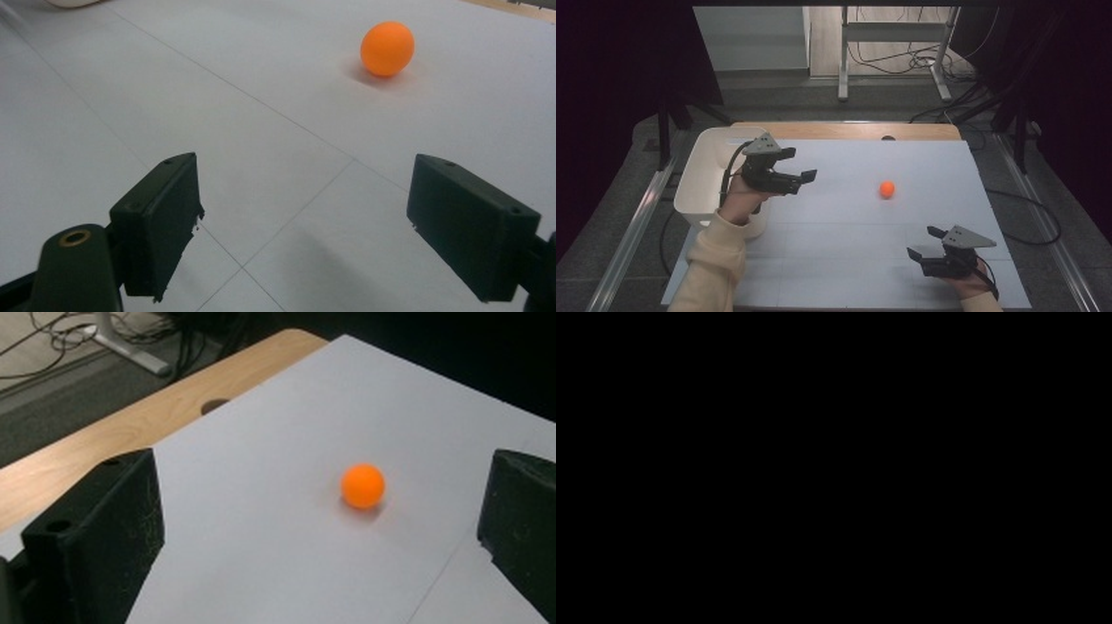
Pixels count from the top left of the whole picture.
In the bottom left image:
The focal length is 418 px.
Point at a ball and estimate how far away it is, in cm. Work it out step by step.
Location: (363, 485)
Opposite edges: (363, 463), (363, 508)
Apparent span = 508 - 463 = 45 px
Real span ≈ 3.9 cm
Depth = focal length * real span / apparent span = 418 * 3.9 / 45 = 36.2 cm
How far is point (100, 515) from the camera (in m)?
0.076
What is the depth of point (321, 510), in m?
0.387
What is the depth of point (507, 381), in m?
1.086
